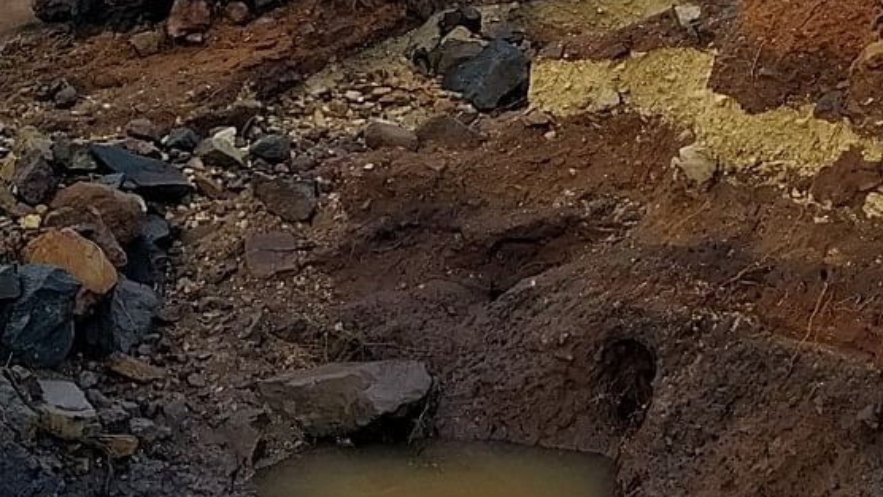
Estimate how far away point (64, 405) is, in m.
5.602
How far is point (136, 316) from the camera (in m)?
6.504
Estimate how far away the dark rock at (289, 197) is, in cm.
757.8
